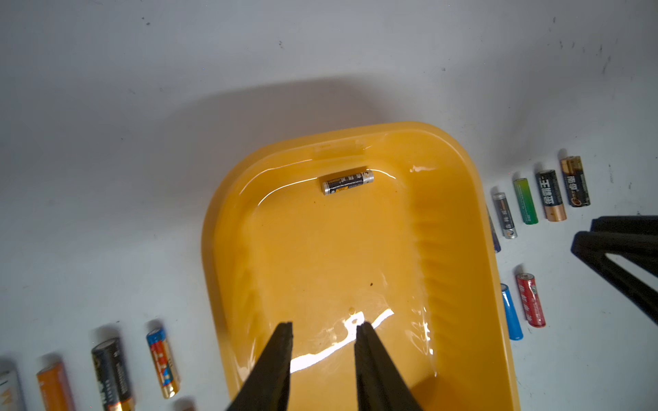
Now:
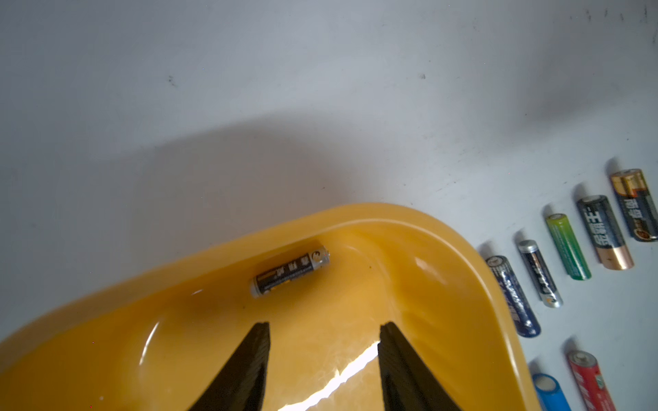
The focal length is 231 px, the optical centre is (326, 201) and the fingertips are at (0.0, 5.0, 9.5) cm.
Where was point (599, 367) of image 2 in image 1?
[535, 280]
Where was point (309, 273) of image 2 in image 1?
[360, 185]
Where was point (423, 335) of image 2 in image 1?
[426, 234]
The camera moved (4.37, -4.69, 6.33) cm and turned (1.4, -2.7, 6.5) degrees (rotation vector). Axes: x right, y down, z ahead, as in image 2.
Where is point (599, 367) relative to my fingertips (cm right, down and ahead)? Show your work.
Same point in image 1: (535, 280)
Lens distortion: small
Without the rotation = (535, 280) rotated by (-1.4, 2.7, -6.5) degrees = (566, 264)
Parallax in y = 264 - 367 = -103 px
Pixels from centre = 264 - 201 = 63 px
Depth = (focal length * move down - pixels from centre * move ahead) / parallax = (231 * (-4.69) - 63 * 6.33) / (-103) = (-1083.39 - 398.79) / (-103) = -1482.18 / (-103) = 14.4 cm
Right of the camera ~ 17.2 cm
Down from the camera ~ 9.7 cm
Offset = (right, down, depth) - fingertips = (17.2, 9.7, 14.4) - (0.0, 5.0, 9.5) = (17.2, 4.7, 4.9) cm
If I closed now, would that point be between the fingertips? no
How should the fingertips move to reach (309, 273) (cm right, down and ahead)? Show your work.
Same point in image 1: (360, 185)
Lens distortion: small
Without the rotation = (360, 185) rotated by (-1.4, 2.7, -6.5) degrees = (369, 186)
Parallax in y = 186 - 273 = -87 px
Pixels from centre = 186 - 201 = -15 px
Depth = (focal length * move down - pixels from centre * move ahead) / parallax = (231 * (-4.69) - (-15) * 6.33) / (-87) = (-1083.39 - (-94.95)) / (-87) = -988.44 / (-87) = 11.4 cm
Right of the camera ~ -0.8 cm
Down from the camera ~ 3.3 cm
Offset = (right, down, depth) - fingertips = (-0.8, 3.3, 11.4) - (0.0, 5.0, 9.5) = (-0.8, -1.7, 1.9) cm
If I closed now, would that point be between the fingertips? no
